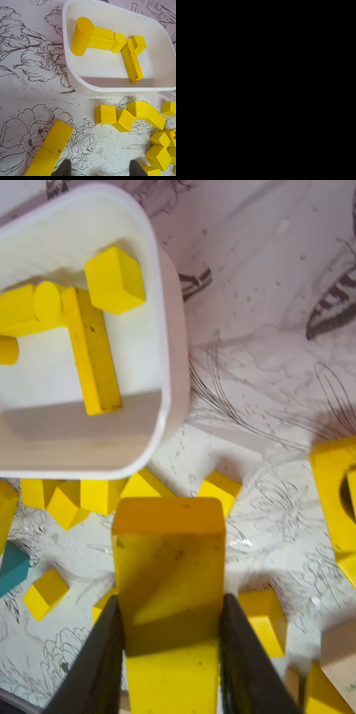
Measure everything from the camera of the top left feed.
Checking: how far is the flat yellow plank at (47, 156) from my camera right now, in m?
Around 0.164 meters.
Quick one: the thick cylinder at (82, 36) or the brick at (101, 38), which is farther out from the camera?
The farther one is the brick.
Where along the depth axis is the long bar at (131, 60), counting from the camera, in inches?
Somewhere near 10.4 inches.
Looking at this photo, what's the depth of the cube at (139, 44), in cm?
Somewhere near 28.3 centimeters.
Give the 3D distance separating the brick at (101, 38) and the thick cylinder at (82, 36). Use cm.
It's about 5.6 centimeters.
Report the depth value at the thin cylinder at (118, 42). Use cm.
It's 25.6 centimeters away.
